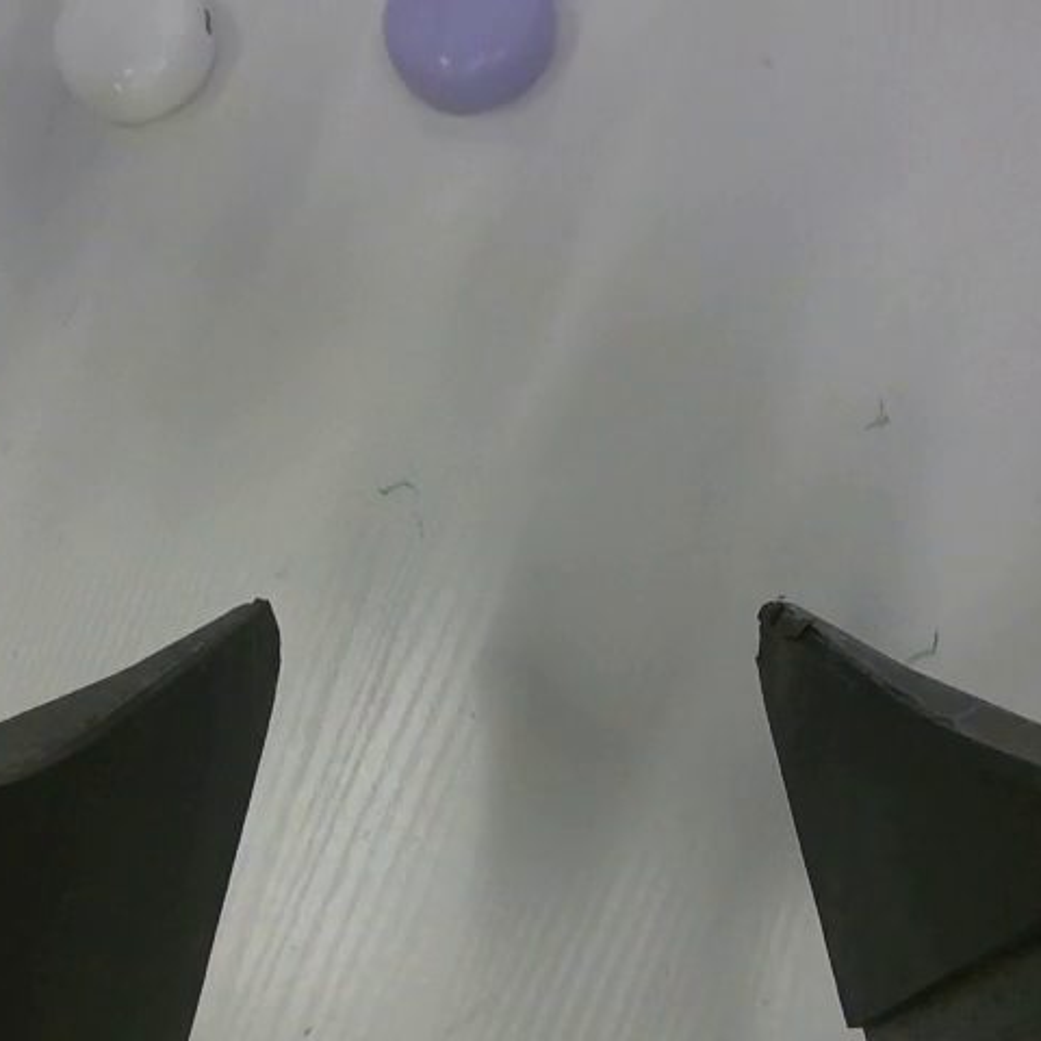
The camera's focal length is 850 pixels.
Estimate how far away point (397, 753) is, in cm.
21.4
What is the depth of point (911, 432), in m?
0.21
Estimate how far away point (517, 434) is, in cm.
22.5
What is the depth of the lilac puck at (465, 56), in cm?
24.4
